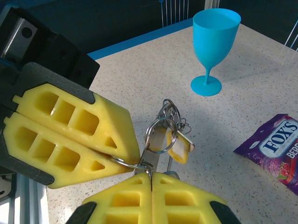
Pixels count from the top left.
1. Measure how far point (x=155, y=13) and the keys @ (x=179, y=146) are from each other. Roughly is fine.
About 65 cm.
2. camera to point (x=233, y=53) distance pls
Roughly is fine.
About 53 cm.
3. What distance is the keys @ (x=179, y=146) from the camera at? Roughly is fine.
About 13 cm.
